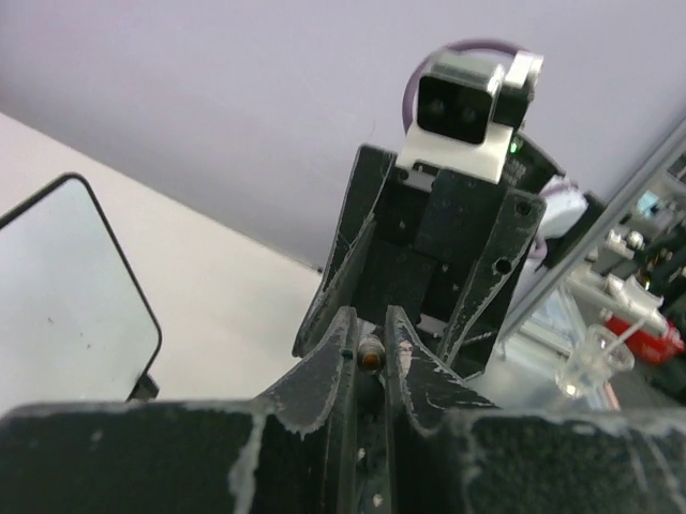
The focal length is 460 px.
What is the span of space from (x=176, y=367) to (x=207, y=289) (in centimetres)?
14.3

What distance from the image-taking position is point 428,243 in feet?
0.849

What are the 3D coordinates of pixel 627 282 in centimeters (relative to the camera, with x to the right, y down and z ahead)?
(84.7, 7.5, 130.8)

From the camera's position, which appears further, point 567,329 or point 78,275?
point 567,329

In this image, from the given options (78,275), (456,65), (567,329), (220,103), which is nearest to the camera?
(456,65)

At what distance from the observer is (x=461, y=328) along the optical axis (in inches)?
8.25

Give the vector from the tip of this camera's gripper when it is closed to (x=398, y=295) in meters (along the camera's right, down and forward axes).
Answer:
(0.023, 0.003, 0.118)

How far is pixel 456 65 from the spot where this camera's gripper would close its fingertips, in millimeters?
159

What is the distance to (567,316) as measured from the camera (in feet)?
3.649

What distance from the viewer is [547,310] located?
1081 mm

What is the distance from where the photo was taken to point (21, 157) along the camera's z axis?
2.308ft

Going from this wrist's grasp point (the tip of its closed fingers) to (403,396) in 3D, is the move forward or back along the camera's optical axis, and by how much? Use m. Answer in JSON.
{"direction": "back", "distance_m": 0.072}

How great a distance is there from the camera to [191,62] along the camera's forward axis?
0.740 meters

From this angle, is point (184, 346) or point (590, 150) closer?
point (184, 346)

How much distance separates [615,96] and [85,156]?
82.9 centimetres

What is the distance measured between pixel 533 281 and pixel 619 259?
0.646 metres

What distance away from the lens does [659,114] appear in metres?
0.662

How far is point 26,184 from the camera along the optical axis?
66.6 cm

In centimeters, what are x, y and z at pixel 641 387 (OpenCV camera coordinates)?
(178.8, 78.1, 262.0)

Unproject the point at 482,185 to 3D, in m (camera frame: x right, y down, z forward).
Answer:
(0.077, -0.039, 0.249)

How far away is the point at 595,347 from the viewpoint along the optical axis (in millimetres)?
823

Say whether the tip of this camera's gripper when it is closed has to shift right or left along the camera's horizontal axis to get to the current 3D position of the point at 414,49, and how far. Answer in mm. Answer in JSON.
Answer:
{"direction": "right", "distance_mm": 96}

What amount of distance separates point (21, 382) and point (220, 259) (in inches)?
15.29

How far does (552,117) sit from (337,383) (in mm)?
727

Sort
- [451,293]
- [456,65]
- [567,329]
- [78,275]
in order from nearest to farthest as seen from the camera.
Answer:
[456,65], [451,293], [78,275], [567,329]

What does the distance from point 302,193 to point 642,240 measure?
0.938 meters
